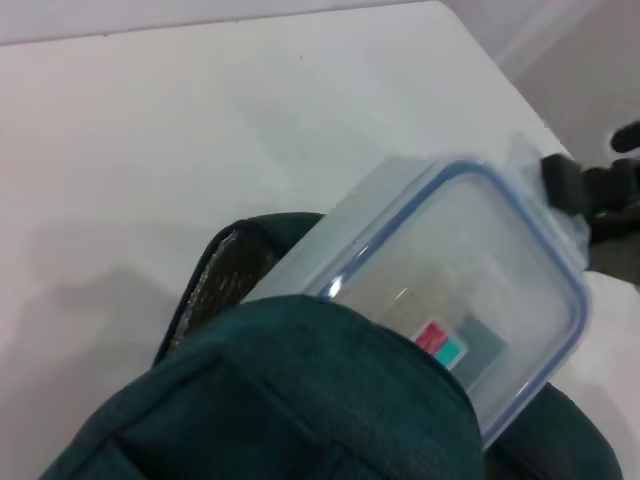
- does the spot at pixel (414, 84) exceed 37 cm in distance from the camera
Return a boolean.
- True
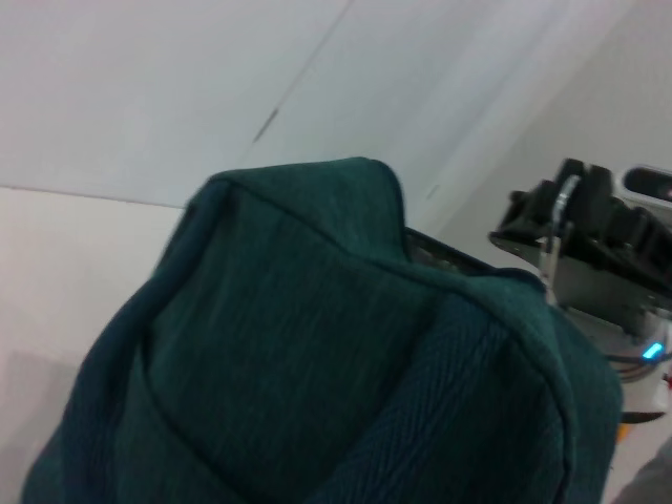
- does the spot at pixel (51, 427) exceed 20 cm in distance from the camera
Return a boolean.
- True
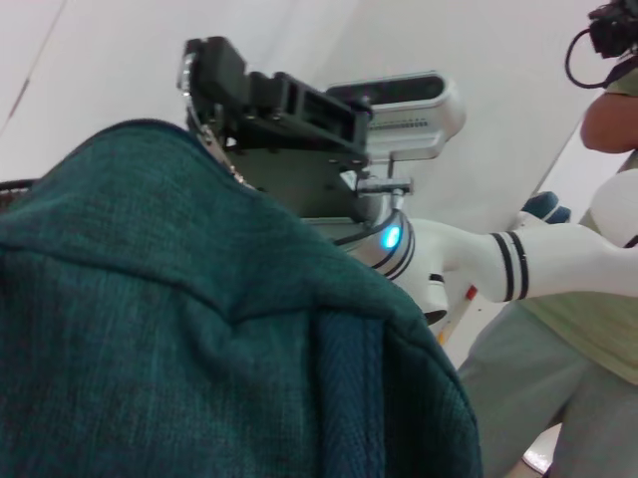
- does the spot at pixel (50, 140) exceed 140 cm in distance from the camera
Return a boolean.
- False
